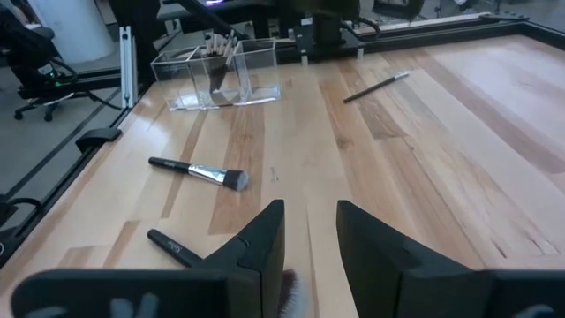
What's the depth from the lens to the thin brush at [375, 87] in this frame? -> Roughly 43.5 centimeters from the viewpoint.
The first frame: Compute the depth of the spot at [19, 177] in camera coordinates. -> Looks like 187.4 centimeters.
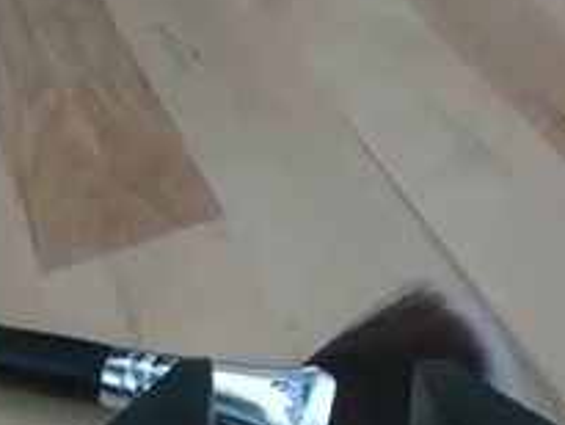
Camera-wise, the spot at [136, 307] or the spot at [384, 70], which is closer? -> It's the spot at [136, 307].
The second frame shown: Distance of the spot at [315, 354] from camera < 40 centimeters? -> yes
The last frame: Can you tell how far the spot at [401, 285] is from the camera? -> I'd say 20.3 centimeters.
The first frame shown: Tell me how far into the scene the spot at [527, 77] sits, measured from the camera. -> It's about 40.5 centimeters away.
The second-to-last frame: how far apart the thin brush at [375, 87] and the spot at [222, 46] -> 23.1 centimeters
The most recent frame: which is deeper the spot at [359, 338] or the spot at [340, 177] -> I'd go with the spot at [340, 177].
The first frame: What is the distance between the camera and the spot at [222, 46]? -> Roughly 38.6 centimeters from the viewpoint.
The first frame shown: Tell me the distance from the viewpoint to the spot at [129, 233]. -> 26.4 centimeters, roughly.
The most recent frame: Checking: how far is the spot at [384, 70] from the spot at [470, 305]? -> The distance is about 8.7 centimeters.
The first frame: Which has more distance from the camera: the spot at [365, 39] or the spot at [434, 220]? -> The farther one is the spot at [365, 39].
